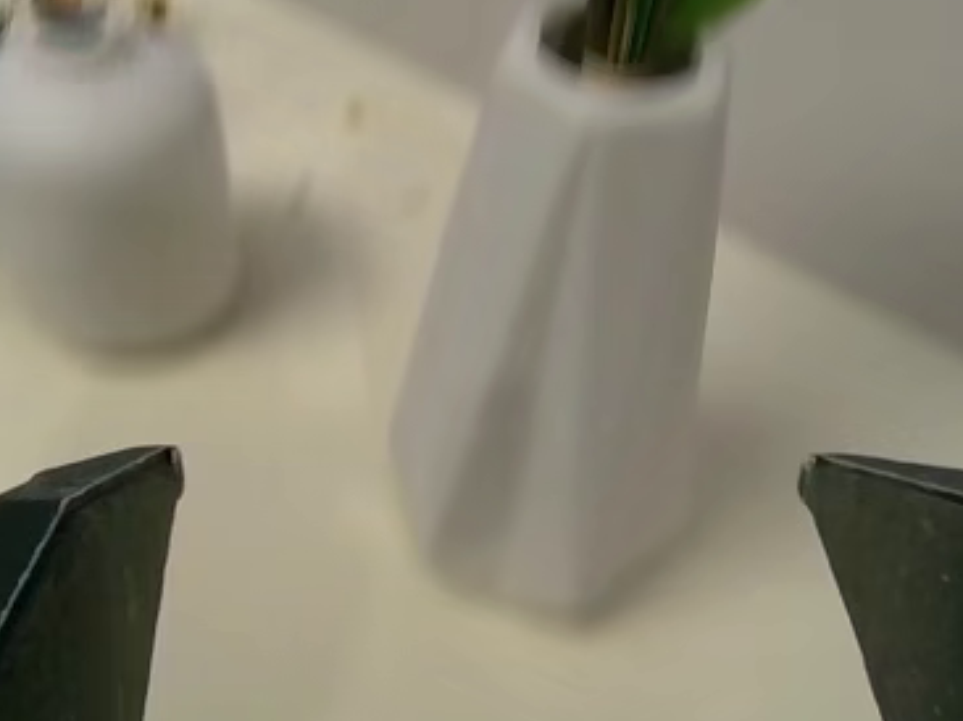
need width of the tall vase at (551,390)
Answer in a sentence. I'd estimate 0.062 meters.
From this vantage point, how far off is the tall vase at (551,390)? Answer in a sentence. It's roughly 0.220 meters from the lens.
